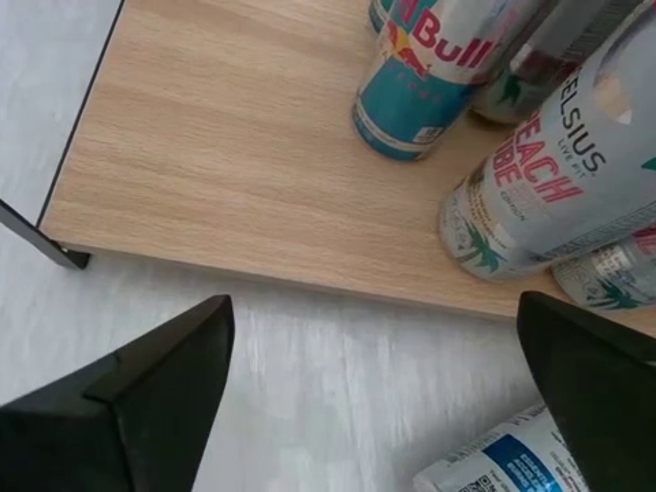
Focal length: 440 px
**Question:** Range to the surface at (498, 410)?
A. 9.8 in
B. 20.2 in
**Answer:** A

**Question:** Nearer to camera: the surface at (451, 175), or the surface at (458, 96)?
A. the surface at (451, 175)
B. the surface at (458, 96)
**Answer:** B

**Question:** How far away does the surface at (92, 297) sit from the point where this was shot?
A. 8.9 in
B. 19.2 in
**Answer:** A

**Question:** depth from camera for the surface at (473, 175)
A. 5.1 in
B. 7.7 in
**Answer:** B

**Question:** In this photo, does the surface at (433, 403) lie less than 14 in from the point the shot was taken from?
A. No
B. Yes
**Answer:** B

